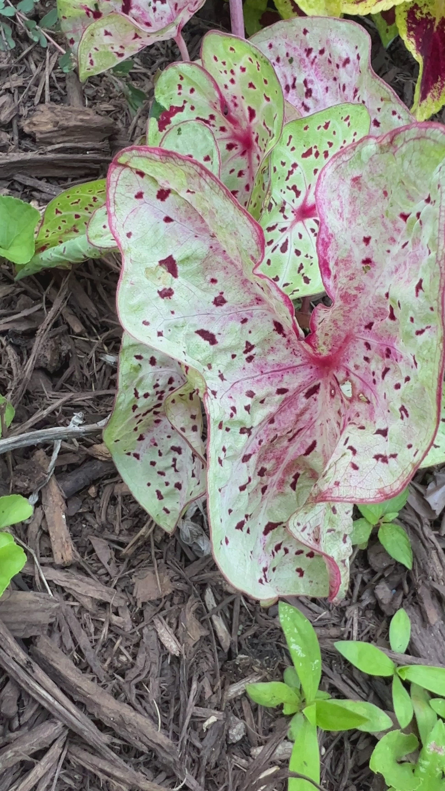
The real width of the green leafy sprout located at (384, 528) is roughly 3.6 cm.
